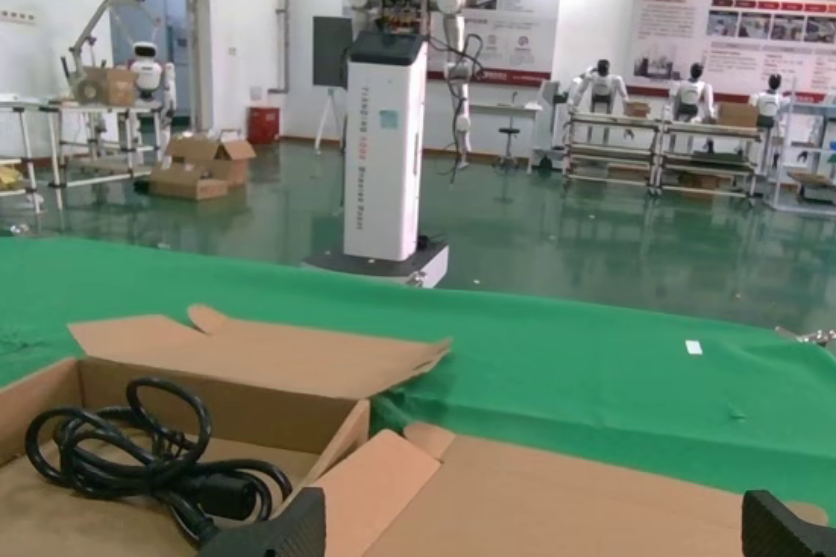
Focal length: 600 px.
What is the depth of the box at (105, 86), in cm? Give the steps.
Physical size: about 26.9 cm
Edge pixels: (104, 105), (107, 67)
Size in the image = sqrt((107 - 104)^2 + (105 - 67)^2) = 38 px
Distance = focal length * physical size / size in the image = 600 * 26.9 / 38 = 424.7 cm
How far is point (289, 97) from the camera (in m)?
7.067
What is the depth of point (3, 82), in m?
4.303
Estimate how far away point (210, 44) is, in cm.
604.2
